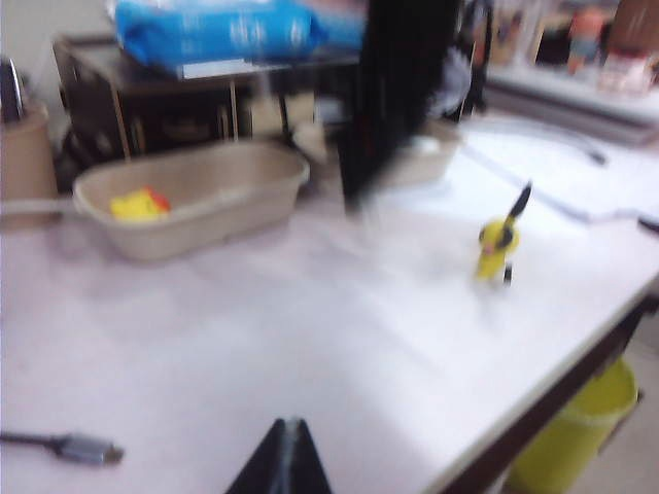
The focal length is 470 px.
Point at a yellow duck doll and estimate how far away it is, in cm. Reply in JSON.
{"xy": [135, 204], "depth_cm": 36.3}
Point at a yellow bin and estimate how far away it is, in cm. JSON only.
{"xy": [576, 432], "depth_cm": 85.6}
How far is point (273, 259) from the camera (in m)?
0.38
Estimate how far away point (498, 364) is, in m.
0.30
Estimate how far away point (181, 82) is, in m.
0.41
